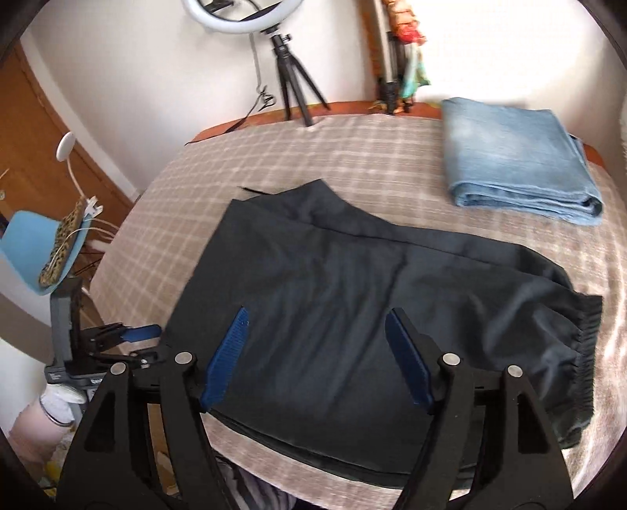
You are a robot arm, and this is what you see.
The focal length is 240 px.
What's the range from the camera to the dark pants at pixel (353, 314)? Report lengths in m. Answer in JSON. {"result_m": 0.22}
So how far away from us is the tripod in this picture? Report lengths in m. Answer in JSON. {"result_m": 0.39}
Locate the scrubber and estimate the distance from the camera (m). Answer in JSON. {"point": null, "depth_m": null}
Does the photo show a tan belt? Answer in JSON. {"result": false}
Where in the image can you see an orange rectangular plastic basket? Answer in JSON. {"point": null}
